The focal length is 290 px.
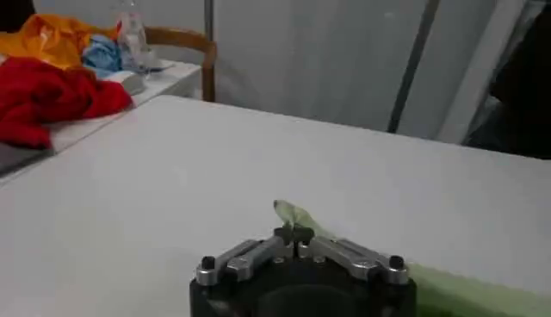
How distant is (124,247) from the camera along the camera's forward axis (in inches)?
11.46

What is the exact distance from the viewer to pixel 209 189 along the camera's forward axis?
0.386 m

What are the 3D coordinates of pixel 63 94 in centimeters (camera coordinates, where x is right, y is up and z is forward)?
(-36.4, 11.6, 48.1)

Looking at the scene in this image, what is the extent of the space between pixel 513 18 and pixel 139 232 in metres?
1.734

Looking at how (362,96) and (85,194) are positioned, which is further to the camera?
(362,96)

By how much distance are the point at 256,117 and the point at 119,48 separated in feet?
1.349

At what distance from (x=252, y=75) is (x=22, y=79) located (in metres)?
1.499

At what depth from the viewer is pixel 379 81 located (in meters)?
1.742

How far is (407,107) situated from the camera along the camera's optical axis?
178.6 cm

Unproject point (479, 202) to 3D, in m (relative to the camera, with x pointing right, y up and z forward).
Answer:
(0.307, -0.062, 0.427)

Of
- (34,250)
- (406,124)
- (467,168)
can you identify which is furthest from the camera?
(406,124)

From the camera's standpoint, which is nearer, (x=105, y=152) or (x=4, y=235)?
(x=4, y=235)

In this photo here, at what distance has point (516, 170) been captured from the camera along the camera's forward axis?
529mm

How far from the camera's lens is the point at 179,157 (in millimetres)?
444

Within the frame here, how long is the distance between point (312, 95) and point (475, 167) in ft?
4.626

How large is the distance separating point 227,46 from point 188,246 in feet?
5.653

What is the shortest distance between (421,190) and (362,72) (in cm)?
145.7

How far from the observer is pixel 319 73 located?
70.03 inches

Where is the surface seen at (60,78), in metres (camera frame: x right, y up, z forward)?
(-0.375, 0.145, 0.490)

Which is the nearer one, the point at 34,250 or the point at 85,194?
the point at 34,250

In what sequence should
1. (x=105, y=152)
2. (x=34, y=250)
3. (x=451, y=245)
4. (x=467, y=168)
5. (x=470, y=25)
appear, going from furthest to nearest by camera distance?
(x=470, y=25), (x=467, y=168), (x=105, y=152), (x=451, y=245), (x=34, y=250)

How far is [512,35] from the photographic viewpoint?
4.148 ft

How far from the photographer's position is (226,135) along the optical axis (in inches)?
20.55
